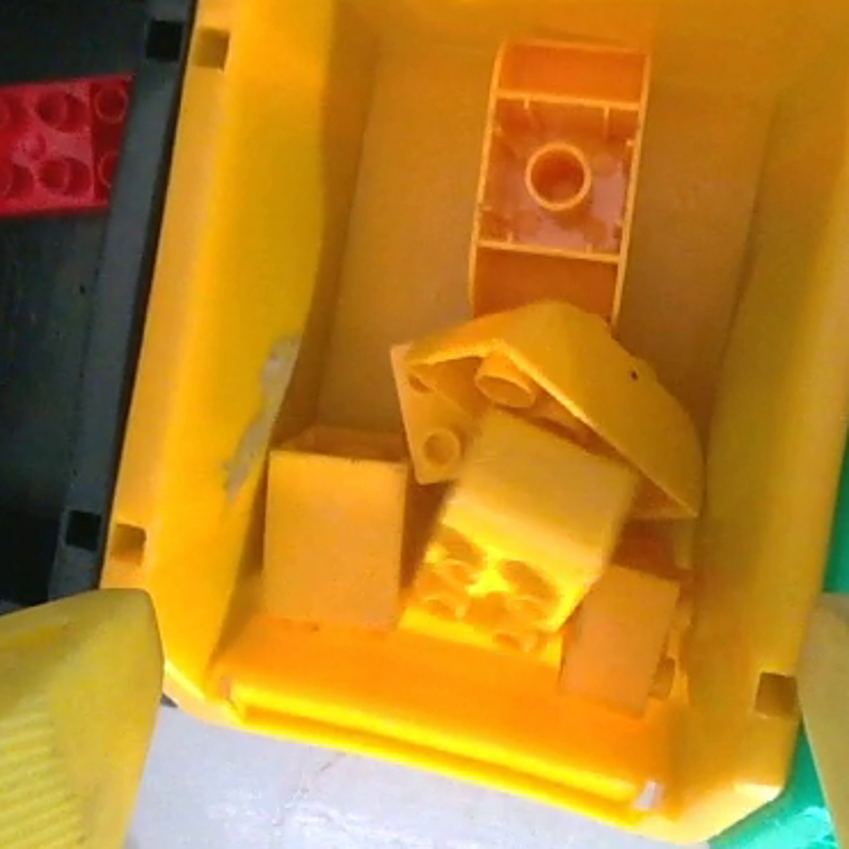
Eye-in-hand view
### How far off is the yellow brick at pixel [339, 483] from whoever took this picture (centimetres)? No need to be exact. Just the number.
20

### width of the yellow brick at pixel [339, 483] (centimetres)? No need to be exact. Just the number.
3

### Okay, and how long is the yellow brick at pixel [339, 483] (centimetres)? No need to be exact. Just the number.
4

